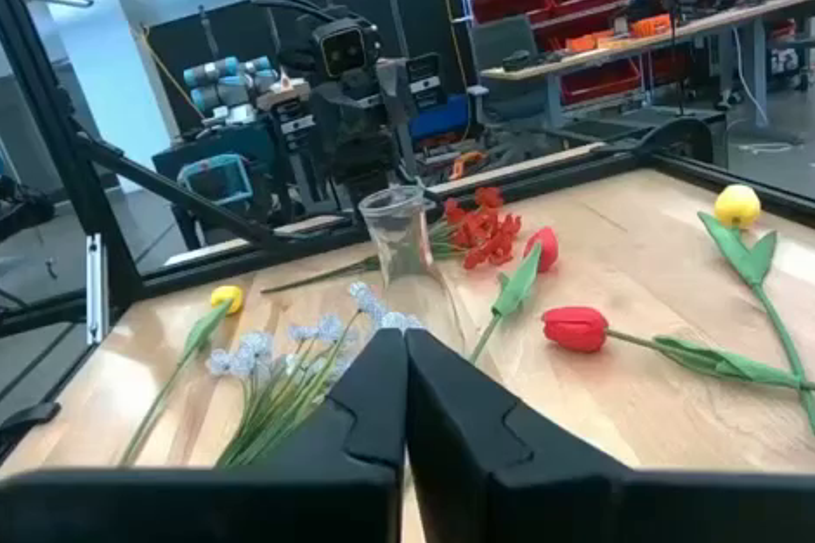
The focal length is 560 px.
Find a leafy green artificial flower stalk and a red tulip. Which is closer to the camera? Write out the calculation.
Leafy green artificial flower stalk: pixel (753, 259), depth ≈ 45.2 cm
Red tulip: pixel (576, 325), depth ≈ 39.9 cm
Comparison: 39.9 < 45.2
Closer: red tulip
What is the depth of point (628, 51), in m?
2.970
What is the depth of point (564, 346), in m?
0.419
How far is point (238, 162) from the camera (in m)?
2.668
